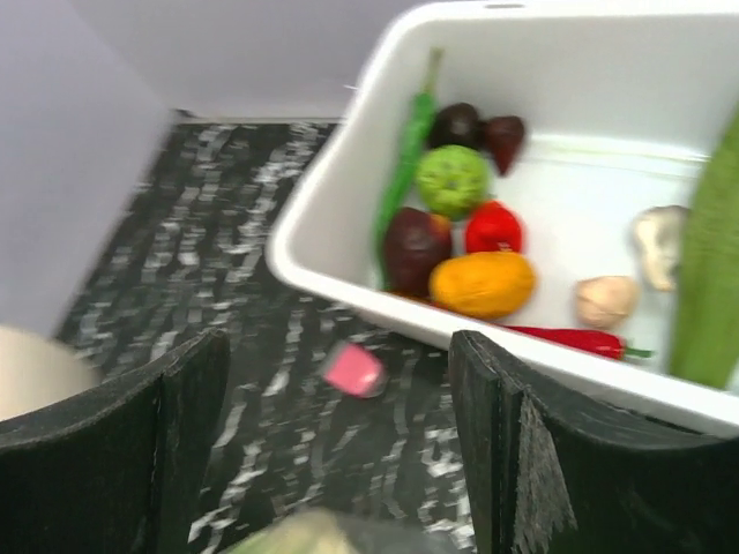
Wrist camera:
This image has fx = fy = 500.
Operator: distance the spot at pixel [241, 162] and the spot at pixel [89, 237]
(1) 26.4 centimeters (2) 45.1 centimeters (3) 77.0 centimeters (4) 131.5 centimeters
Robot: 1
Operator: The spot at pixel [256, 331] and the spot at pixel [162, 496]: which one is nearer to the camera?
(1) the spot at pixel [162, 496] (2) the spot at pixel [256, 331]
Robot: 1
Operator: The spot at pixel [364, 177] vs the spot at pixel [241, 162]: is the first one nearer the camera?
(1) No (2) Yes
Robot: 2
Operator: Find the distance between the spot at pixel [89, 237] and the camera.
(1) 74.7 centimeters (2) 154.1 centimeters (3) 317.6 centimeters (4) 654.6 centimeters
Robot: 1
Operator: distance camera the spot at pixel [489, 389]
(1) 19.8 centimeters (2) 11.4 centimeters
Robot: 2
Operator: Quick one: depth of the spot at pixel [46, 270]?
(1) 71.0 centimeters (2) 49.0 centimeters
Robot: 1
